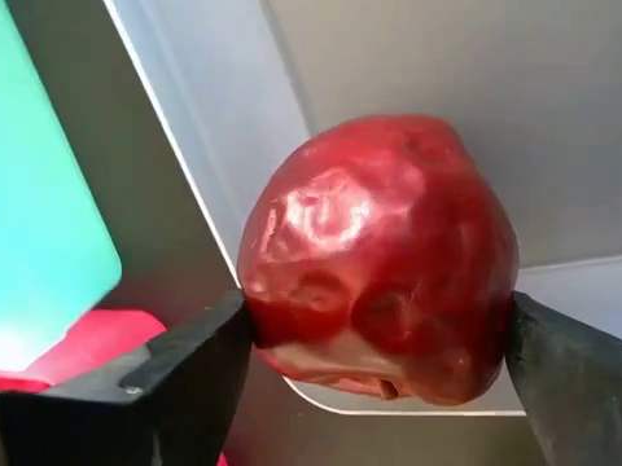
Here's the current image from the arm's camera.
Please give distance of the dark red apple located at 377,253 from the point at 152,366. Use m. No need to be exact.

0.04 meters

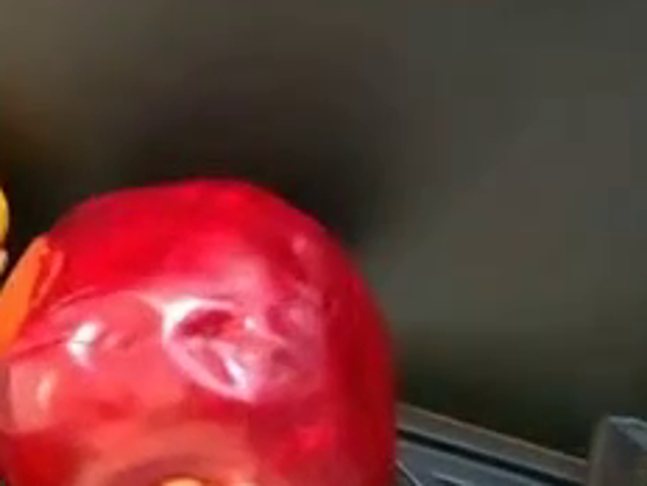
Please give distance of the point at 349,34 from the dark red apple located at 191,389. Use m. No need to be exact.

0.09 meters

